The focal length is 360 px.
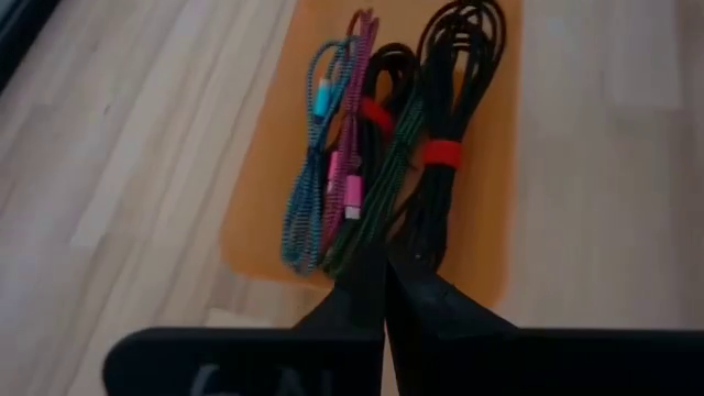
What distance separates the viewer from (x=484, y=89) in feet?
0.690

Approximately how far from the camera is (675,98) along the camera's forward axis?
0.777 feet

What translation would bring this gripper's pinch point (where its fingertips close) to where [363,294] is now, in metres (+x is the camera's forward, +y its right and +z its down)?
(-0.038, -0.008, 0.000)

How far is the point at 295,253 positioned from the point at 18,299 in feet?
0.630

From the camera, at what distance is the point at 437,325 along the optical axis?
0.201 ft

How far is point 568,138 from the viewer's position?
235 millimetres

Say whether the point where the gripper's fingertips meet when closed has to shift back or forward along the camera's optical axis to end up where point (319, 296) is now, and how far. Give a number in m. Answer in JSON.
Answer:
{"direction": "forward", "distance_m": 0.106}

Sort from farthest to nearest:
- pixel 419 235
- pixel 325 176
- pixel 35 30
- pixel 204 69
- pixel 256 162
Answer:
pixel 35 30 > pixel 204 69 > pixel 256 162 > pixel 325 176 > pixel 419 235

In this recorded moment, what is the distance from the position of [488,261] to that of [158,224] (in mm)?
218

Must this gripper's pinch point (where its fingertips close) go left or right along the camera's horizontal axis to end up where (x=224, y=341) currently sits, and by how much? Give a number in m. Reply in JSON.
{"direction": "left", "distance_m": 0.023}

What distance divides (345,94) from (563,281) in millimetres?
171

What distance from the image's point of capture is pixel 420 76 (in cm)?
22.9

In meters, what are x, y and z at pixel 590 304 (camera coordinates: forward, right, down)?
(0.199, 0.133, 0.058)

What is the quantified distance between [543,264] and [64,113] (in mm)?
374

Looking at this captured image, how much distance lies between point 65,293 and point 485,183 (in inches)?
11.23

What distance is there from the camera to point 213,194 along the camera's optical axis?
24.7 cm

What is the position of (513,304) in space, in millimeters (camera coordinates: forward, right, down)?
(203, 91, 59)

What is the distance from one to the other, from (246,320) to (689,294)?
0.253 meters

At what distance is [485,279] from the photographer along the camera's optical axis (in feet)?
0.686

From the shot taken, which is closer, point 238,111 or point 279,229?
point 279,229

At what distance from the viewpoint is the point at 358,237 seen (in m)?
0.205

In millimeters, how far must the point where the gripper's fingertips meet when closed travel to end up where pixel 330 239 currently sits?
98

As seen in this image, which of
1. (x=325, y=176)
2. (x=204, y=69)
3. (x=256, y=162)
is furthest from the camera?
(x=204, y=69)

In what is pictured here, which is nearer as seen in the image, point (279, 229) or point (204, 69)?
point (279, 229)

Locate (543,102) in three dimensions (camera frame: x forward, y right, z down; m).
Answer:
(0.246, 0.132, -0.068)

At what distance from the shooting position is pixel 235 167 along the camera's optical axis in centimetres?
25.3

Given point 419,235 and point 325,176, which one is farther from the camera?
point 325,176
